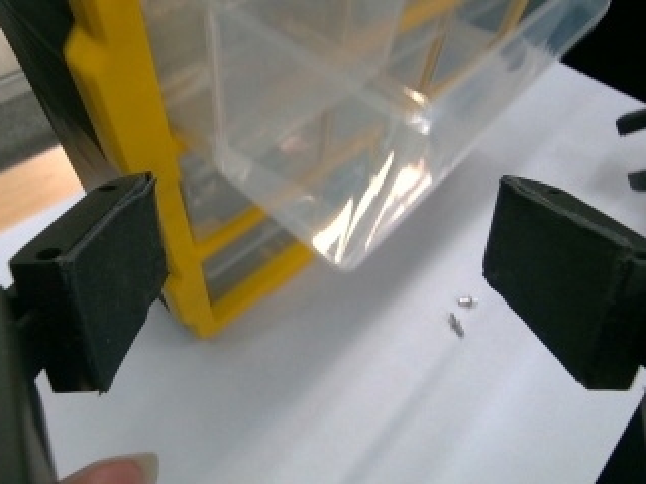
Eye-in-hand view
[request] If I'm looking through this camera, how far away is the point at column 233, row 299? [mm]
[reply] Around 359 mm.
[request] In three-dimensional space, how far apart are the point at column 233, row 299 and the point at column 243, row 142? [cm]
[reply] Around 21.9 cm.
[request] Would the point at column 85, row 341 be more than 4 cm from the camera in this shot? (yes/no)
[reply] Yes.
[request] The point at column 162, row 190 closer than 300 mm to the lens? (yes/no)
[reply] Yes.
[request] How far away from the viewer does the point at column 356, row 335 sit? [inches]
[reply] Around 15.0 in.
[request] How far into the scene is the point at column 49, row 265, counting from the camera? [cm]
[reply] Around 6.5 cm.
